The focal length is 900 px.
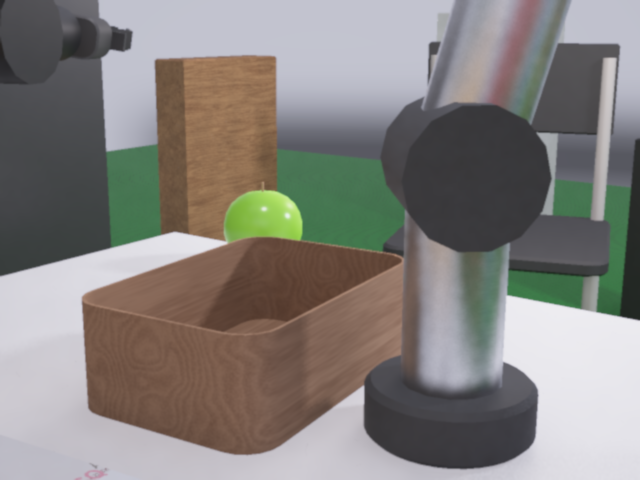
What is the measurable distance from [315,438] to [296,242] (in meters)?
0.220

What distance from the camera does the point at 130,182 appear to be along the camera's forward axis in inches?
200.74

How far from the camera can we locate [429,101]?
0.507m

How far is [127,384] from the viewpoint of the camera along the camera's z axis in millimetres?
565

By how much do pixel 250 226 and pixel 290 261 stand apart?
17.5cm

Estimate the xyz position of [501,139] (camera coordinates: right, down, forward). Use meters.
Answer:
(0.097, -0.054, 0.478)

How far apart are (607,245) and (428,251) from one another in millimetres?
1395

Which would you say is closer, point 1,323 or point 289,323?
point 289,323

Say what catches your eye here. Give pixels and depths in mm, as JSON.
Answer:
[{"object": "bin", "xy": [241, 371], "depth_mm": 520}]

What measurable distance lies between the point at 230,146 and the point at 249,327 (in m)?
1.601

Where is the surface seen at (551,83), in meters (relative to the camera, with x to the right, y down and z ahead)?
(0.517, -0.349, 2.004)

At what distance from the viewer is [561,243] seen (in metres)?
1.816

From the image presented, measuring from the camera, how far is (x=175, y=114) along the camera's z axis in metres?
2.176

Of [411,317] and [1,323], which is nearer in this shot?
[411,317]

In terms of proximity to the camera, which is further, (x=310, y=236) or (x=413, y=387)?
(x=310, y=236)

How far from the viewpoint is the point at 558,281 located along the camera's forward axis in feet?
10.470

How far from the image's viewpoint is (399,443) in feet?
1.715

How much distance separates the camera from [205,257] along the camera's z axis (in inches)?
27.57
